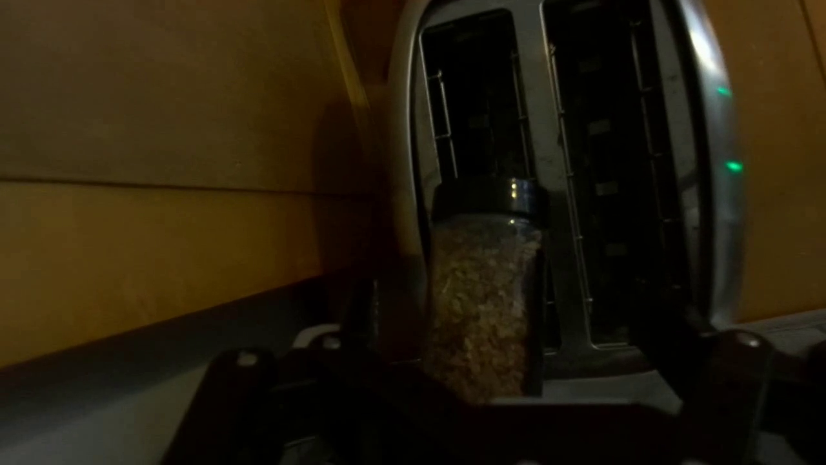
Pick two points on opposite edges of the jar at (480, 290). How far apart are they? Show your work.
Physical size: about 4.0 cm
Endpoints: (429, 288), (543, 293)
Size in the image = sqrt((543 - 429)^2 + (293 - 288)^2) = 114 px
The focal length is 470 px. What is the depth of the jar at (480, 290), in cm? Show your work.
Depth = focal length * physical size / size in the image = 470 * 4.0 / 114 = 16.5 cm
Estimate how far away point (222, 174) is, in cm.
19.6
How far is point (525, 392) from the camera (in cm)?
15.7
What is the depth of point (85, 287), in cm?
13.2
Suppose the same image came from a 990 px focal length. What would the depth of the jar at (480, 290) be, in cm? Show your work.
Depth = focal length * physical size / size in the image = 990 * 4.0 / 114 = 34.7 cm
